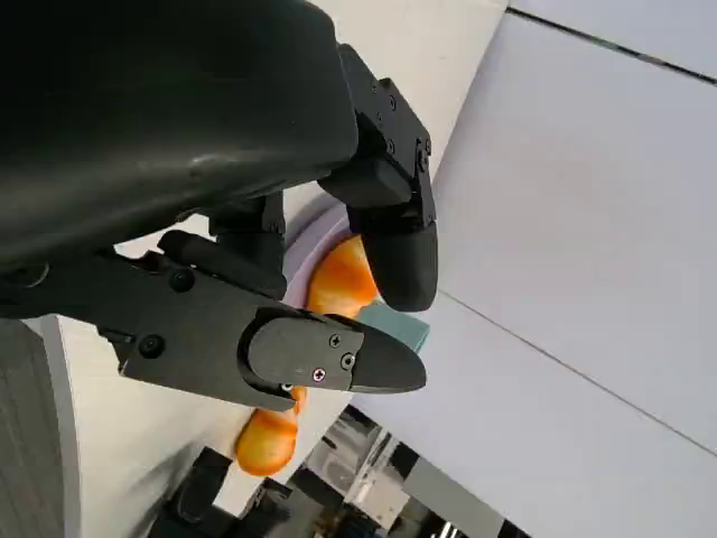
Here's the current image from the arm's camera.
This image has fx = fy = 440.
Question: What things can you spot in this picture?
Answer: black gripper, bread-like items, purple plate, teal block, pale table

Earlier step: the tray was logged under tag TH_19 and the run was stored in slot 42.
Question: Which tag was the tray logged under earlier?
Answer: TH_19

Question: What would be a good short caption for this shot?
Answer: Robot gripper above bread on a plate

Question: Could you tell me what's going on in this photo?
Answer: A black robotic gripper is held over a pale table with a golden-brown bread-like item on a purple plate, a teal block beside it and another bread-like item nearby.

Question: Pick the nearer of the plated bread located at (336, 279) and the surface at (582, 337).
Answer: the plated bread located at (336, 279)

